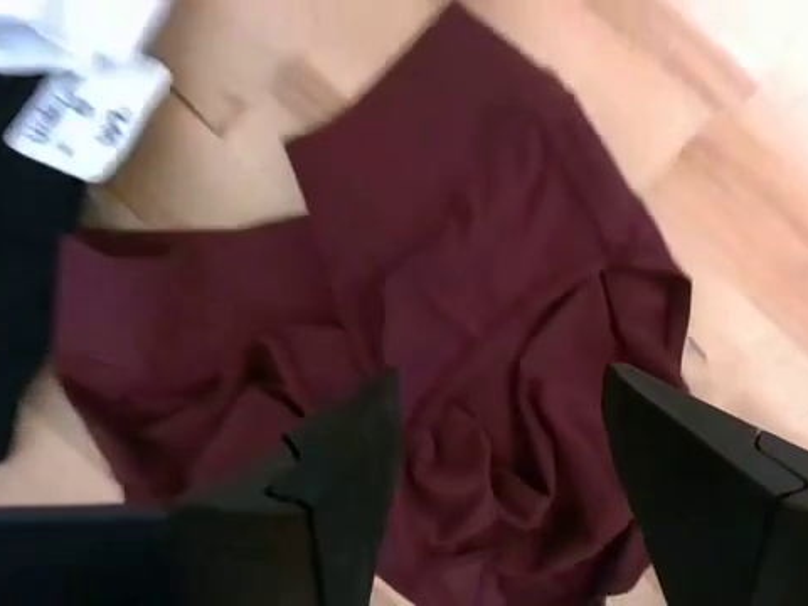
### How much farther forward along the approach axis is the small white cloth at column 7, row 36 than the fingertips?
[A] 40.0 cm
[B] 22.4 cm
[C] 7.0 cm
[D] 12.5 cm
[D]

### How big is the sideways gap from the hand to the maroon cloth at column 472, row 270, and which way (centimetres)?
0.8 cm to the left

### What's the left-right separation from the fingertips to the small white cloth at column 7, row 36?
[A] 18.0 cm to the left
[B] 18.0 cm to the right
[A]

